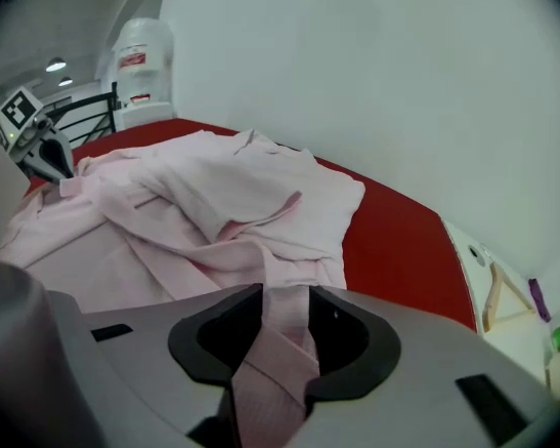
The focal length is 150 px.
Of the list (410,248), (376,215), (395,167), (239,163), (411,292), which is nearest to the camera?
(411,292)

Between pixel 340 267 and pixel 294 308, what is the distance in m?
0.057

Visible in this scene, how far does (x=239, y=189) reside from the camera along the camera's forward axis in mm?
198

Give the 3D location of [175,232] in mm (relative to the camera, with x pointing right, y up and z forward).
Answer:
(-105, -10, 139)

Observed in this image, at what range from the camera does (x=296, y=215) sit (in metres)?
0.174

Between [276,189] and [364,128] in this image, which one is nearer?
[276,189]

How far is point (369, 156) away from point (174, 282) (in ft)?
1.504

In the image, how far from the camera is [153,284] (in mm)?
101

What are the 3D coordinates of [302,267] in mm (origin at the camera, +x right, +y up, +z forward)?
(20, -39, 136)

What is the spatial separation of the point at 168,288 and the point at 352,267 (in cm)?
18.1

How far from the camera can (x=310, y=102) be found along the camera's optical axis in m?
0.344

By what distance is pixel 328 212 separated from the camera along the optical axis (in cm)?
18.7

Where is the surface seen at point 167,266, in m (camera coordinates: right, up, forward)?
(-0.105, -0.041, 0.125)

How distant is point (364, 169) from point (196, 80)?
77.6 cm

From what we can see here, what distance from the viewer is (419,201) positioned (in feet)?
1.070

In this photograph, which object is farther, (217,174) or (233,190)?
(217,174)

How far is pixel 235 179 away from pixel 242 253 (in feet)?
0.421

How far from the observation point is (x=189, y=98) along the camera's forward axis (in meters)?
0.536

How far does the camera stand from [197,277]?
121 mm

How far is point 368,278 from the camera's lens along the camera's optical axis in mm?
149

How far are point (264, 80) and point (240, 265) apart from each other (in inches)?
20.81

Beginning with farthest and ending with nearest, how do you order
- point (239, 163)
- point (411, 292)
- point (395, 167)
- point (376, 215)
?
point (395, 167) → point (239, 163) → point (376, 215) → point (411, 292)

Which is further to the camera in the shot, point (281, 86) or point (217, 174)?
point (281, 86)
